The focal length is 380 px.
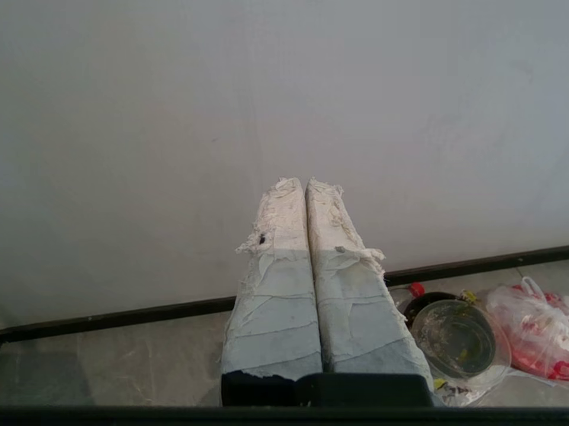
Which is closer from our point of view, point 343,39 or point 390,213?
point 343,39

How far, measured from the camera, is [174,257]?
2.390 feet

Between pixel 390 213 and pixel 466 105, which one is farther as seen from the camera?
pixel 390 213

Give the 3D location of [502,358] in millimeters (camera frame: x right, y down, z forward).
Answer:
(396, 265, 707)

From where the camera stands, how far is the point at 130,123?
0.507 m

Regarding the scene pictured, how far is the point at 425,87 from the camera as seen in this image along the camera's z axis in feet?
1.766

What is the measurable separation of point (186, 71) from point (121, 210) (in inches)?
10.61

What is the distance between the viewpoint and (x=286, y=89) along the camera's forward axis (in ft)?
1.664

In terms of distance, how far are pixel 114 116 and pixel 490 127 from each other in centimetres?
55.5

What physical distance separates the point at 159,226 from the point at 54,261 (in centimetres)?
21.6

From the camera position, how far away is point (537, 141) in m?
0.645

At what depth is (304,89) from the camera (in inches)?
20.13

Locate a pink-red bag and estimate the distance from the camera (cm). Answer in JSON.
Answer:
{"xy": [547, 331], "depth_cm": 71.4}

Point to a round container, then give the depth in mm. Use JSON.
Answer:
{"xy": [455, 337], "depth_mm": 743}

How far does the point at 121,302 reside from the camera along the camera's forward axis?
0.815m

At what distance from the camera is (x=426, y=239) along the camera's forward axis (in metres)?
0.811

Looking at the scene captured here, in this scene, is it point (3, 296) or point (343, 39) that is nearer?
point (343, 39)

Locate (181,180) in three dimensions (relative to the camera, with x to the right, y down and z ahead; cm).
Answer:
(-16.2, -5.0, 59.2)

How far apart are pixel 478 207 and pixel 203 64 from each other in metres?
0.582
